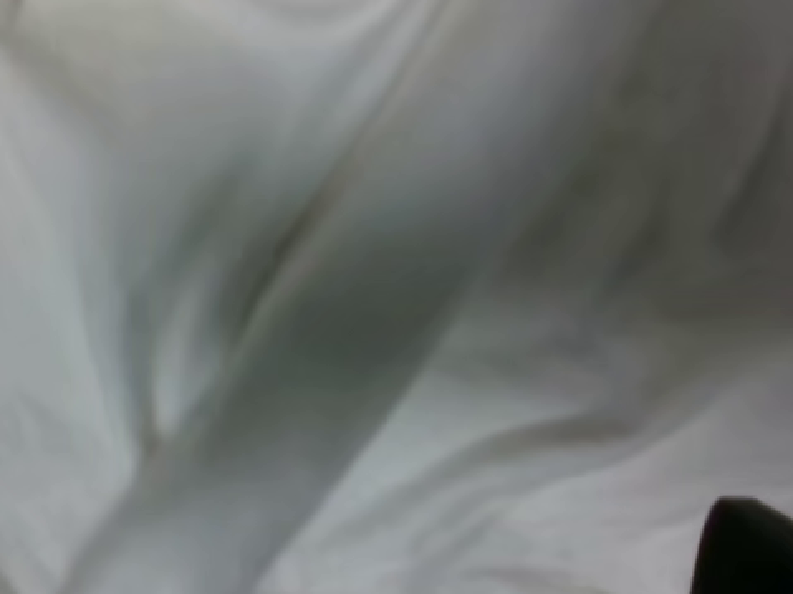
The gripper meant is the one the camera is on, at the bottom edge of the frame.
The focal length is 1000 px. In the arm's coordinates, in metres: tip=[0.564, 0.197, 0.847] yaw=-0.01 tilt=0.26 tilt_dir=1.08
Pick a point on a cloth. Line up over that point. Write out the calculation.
Cloth: pixel (298, 308)
Going straight down, the gripper lands at: (235, 404)
Gap right in the picture ≈ 0.015 m
Gap up in the picture ≈ 0.020 m
Picture right, in the arm's axes = (cos(yaw), sin(yaw)) = (cos(-0.01), sin(-0.01)) = (1.000, -0.010)
Picture up, in the arm's axes = (-sin(yaw), cos(yaw)) = (0.010, 1.000)
Move = gap right × picture right + gap up × picture up = 0.015 × (1.000, -0.010) + 0.020 × (0.010, 1.000) = (0.015, 0.020) m
Goal = tip + move = (0.564, 0.197) + (0.015, 0.020) = (0.579, 0.217) m
Length of the move = √(0.015² + 0.020²) = 0.025 m
Lined up already (within 0.02 m)? 0.025 ≥ 0.02, so no
